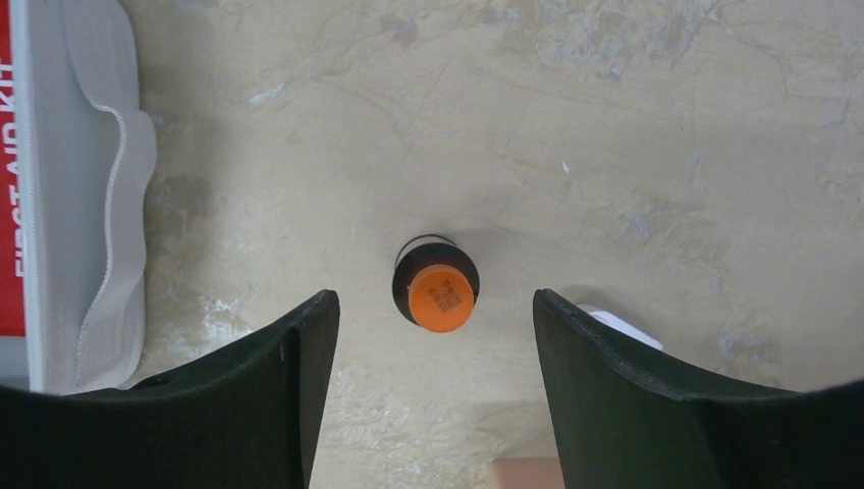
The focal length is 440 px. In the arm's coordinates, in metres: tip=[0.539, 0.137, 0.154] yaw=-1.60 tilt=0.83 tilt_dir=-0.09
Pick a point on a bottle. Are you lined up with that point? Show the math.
Bottle: pixel (436, 277)
Spot straight below the gripper: (430, 280)
Error right in the picture ≈ 0.003 m
Error up in the picture ≈ 0.002 m
Picture right, in the arm's axes = (cos(yaw), sin(yaw)) = (cos(-1.60), sin(-1.60)) = (-0.029, -1.000)
Picture up, in the arm's axes = (-sin(yaw), cos(yaw)) = (1.000, -0.029)
Move = error right × picture right + error up × picture up = 0.003 × (-0.029, -1.000) + 0.002 × (1.000, -0.029) = (0.002, -0.003) m
New position = tip + move = (0.539, 0.137) + (0.002, -0.003) = (0.541, 0.134) m
Distance to move = √(0.002² + (-0.003)²) = 0.004 m
Lined up (within 0.02 m)? 0.004 < 0.02, so yes
